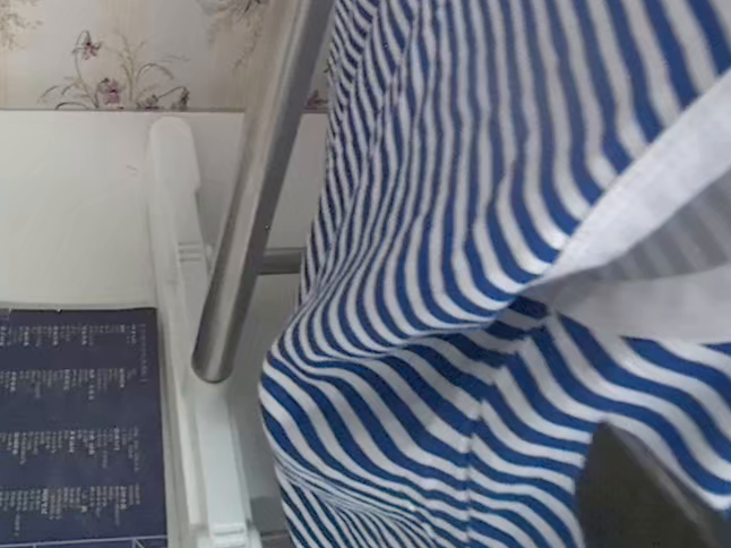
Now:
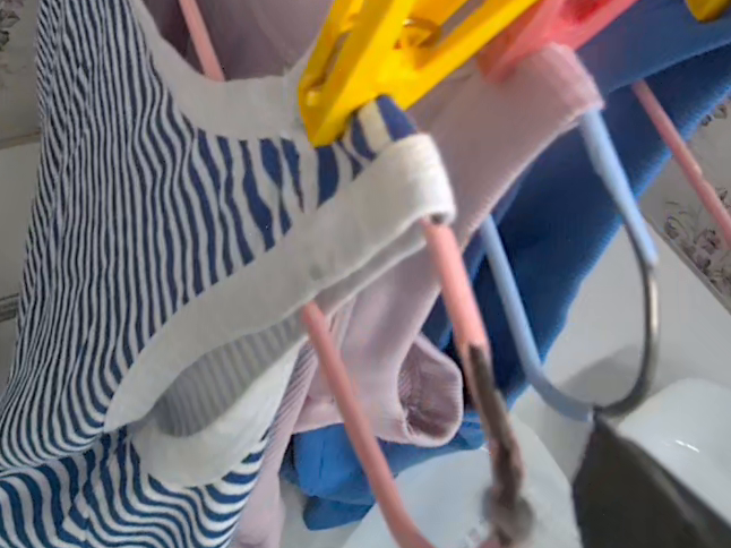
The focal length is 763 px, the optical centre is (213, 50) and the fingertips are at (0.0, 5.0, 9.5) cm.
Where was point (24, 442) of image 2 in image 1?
[370, 314]
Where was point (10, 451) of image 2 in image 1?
[342, 330]
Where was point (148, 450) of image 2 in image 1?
[620, 308]
